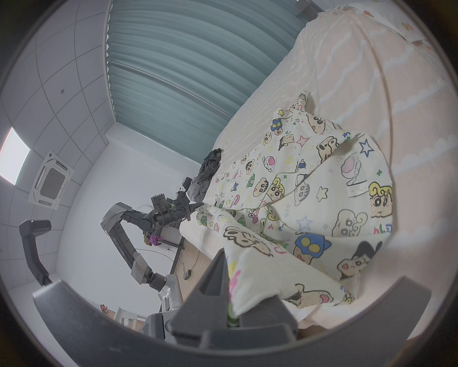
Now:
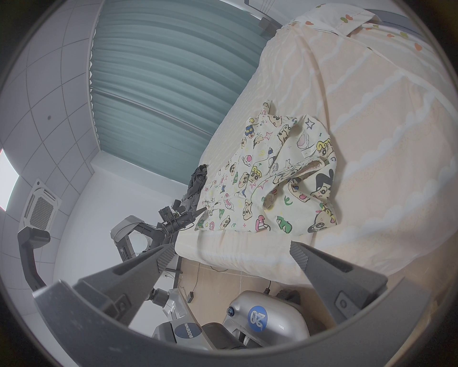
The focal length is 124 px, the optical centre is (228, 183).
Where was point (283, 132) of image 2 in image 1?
[327, 147]
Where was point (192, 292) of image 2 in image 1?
[190, 271]
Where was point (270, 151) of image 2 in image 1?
[302, 165]
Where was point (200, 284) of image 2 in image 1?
[199, 264]
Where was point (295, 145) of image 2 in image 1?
[338, 170]
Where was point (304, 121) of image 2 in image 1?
[359, 140]
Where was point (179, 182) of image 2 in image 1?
[193, 160]
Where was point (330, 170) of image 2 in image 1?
[380, 242]
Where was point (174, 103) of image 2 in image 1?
[194, 78]
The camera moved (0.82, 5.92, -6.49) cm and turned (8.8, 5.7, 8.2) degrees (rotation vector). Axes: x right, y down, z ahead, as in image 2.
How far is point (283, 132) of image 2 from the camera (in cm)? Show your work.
Match in image 1: (327, 147)
Lens distortion: too large to triangulate
Depth ~ 23.7 cm
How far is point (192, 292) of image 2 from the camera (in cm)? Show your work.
Match in image 1: (190, 271)
Lens distortion: too large to triangulate
Depth ~ 134.0 cm
